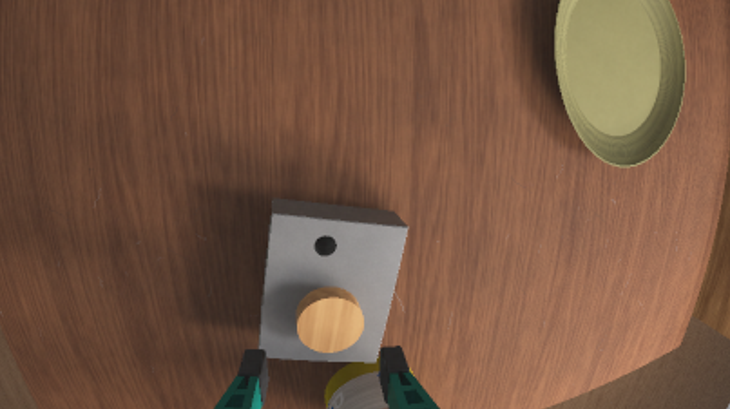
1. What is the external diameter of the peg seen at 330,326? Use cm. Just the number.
3.3
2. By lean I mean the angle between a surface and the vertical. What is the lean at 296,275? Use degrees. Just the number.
90
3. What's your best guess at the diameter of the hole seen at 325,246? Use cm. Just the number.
1.1
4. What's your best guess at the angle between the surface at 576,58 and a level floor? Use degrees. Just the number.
0
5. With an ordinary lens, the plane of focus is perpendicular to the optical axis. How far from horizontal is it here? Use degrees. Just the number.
20
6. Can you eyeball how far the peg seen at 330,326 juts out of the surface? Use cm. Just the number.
1.1
